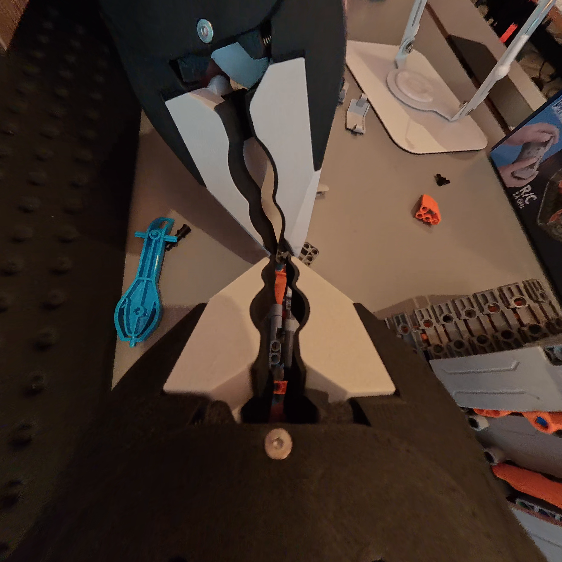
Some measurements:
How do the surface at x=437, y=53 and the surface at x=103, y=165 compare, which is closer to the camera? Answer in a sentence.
I'd say the surface at x=103, y=165.

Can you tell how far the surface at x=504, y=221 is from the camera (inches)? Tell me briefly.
Looks like 11.1 inches.

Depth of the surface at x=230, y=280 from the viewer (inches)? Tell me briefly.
Around 7.2 inches.

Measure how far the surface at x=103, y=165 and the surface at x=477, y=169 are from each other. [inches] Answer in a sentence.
It's about 16.5 inches.

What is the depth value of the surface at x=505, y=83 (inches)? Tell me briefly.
Close to 17.1 inches.

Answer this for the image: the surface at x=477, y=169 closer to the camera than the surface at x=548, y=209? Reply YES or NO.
NO.

